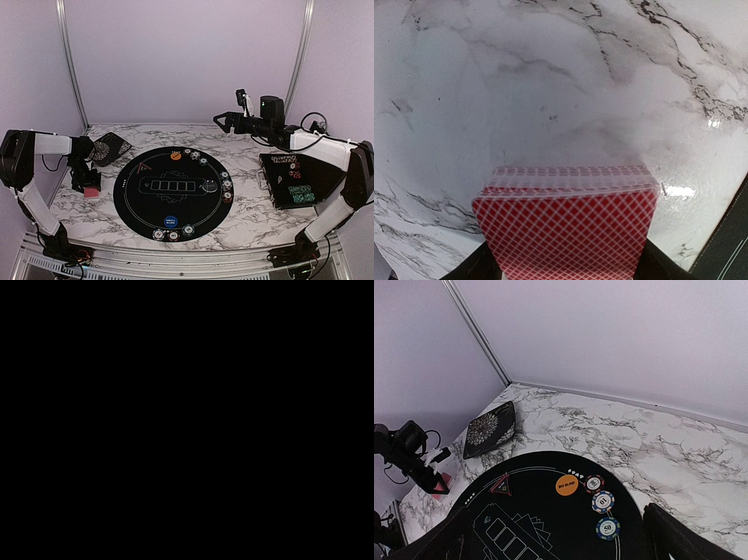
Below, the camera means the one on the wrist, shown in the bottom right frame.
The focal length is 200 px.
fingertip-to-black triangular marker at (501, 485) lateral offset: 13.2 cm left
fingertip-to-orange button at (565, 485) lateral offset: 2.0 cm right
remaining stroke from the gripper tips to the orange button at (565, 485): 23.8 cm
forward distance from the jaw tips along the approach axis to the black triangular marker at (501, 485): 28.1 cm
